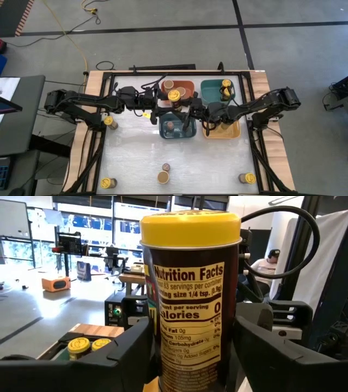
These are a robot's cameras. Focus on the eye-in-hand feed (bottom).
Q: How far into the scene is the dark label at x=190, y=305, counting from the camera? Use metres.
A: 0.084 metres
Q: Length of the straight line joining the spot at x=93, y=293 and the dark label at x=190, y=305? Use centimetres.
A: 403.7 centimetres
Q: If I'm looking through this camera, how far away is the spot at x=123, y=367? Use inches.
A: 2.4 inches
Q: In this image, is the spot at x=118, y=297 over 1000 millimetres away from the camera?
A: Yes
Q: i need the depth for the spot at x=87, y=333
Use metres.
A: 0.693 metres
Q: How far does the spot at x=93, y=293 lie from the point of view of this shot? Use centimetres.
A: 372.4 centimetres
